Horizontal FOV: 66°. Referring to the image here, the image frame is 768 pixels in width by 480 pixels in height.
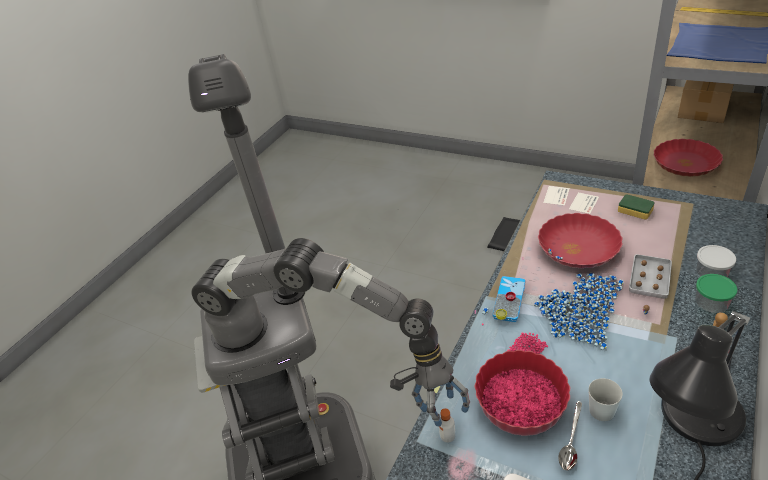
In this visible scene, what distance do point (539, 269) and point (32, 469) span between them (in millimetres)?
2112

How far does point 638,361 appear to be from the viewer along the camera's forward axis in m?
1.457

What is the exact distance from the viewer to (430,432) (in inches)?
54.43

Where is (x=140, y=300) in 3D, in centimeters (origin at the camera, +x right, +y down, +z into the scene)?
(-125.1, 31.1, 301.8)

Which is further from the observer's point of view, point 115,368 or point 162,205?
point 162,205

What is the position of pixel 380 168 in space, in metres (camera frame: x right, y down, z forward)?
(-0.022, -0.447, 3.674)

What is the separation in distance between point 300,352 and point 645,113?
4.654 ft

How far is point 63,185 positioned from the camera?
110.23 inches

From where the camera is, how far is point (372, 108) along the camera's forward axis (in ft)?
12.439

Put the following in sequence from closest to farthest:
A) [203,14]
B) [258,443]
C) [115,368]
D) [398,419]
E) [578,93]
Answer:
[258,443] → [398,419] → [115,368] → [578,93] → [203,14]

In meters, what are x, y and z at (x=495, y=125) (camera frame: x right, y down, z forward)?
(0.654, -0.672, 3.444)

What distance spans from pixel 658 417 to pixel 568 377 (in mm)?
213

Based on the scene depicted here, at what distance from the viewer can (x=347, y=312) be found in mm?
2759

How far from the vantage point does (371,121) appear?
12.675ft

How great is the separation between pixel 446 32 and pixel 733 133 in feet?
5.013

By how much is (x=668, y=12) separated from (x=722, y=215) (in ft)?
2.113

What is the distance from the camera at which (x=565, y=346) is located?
1521 mm

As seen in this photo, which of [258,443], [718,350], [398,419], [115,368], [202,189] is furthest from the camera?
[202,189]

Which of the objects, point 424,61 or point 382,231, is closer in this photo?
point 382,231

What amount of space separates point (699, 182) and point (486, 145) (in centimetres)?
150.1

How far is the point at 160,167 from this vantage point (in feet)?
10.804

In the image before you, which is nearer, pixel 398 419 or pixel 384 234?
pixel 398 419

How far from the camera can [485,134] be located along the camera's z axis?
138.39 inches
